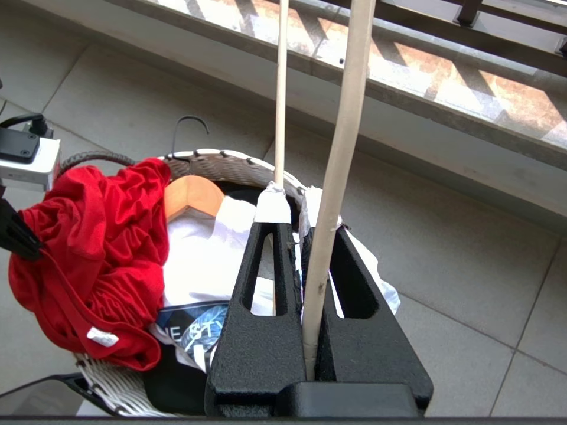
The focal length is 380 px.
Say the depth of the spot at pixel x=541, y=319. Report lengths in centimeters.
about 70.1 cm
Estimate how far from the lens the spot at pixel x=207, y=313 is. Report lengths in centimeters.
about 43.1 cm
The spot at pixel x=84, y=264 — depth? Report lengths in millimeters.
about 378 mm
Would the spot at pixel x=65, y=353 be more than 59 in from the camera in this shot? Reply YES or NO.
NO
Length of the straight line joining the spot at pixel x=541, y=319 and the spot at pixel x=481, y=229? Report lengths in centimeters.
about 18.3 cm
